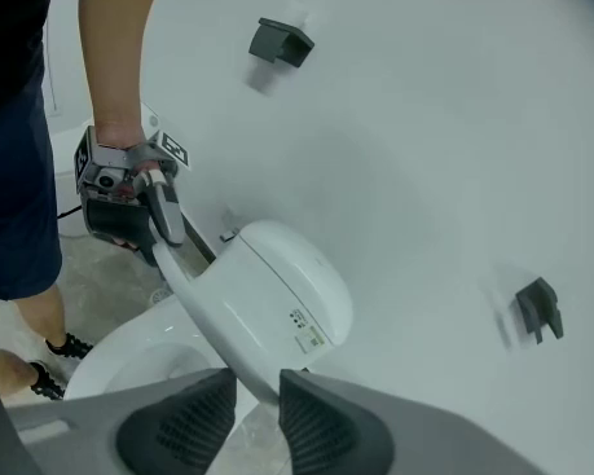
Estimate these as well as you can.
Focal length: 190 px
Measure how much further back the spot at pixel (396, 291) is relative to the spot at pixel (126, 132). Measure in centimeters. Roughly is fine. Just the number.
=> 46
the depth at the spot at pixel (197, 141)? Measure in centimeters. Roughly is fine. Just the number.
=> 87
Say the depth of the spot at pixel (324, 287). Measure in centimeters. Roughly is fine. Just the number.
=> 44
